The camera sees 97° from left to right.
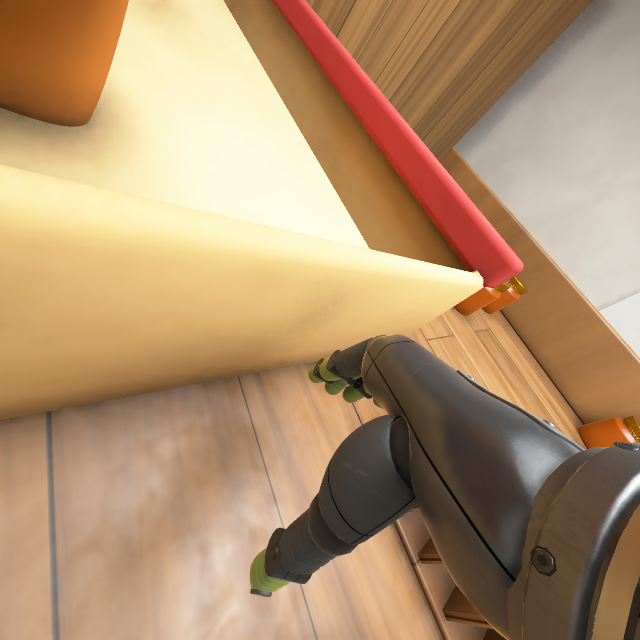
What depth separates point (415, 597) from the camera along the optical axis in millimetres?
272

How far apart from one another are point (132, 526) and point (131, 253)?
0.621 feet

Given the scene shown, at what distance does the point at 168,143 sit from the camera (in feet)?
0.915

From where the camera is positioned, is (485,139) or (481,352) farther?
(485,139)

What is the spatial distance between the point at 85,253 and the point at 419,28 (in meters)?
1.702

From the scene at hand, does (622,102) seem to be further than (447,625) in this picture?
Yes

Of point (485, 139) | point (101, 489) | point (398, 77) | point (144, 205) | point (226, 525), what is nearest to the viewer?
point (144, 205)

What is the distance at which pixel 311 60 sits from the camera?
2.022 feet

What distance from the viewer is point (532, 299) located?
97.1 cm

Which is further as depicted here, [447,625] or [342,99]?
[342,99]

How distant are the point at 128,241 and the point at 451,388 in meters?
0.121

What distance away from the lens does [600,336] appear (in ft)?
2.798

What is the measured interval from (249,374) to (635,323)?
2088 millimetres

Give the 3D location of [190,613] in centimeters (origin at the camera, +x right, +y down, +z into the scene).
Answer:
(-8.3, 18.9, 18.0)

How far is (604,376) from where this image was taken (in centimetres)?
85.0

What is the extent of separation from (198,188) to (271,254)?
184 mm

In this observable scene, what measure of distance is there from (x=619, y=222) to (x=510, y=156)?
2.440 feet

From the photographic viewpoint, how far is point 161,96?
0.317 metres

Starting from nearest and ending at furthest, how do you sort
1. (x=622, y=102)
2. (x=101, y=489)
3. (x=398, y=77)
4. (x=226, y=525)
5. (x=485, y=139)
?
(x=101, y=489)
(x=226, y=525)
(x=398, y=77)
(x=622, y=102)
(x=485, y=139)

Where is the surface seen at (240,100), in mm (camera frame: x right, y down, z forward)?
(-126, -349, 445)

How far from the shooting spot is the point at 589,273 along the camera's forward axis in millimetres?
1598

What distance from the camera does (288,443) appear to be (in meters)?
0.281

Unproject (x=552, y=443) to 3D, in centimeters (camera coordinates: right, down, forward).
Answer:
(5.5, 2.9, 6.7)
